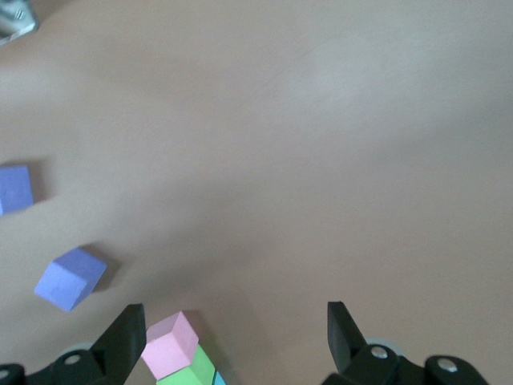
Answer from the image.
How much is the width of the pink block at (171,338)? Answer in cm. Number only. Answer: 8.6
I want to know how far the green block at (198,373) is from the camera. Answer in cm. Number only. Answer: 46.9
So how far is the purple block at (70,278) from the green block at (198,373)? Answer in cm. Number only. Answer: 23.5
